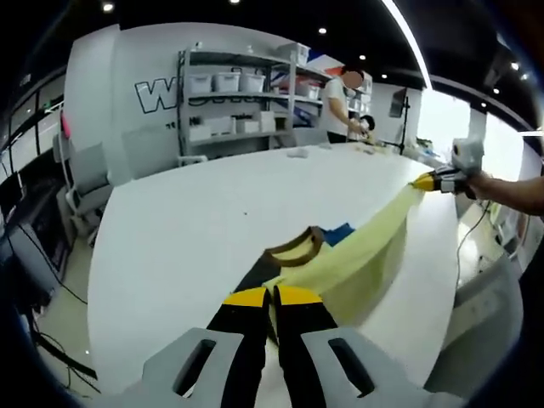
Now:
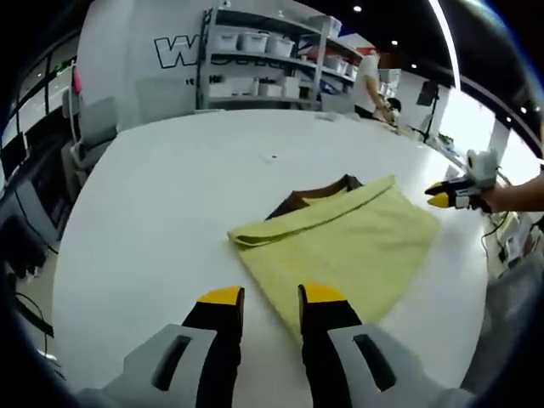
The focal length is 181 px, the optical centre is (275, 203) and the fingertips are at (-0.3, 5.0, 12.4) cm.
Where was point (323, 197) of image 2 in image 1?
[291, 249]
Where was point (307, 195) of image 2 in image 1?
[277, 250]
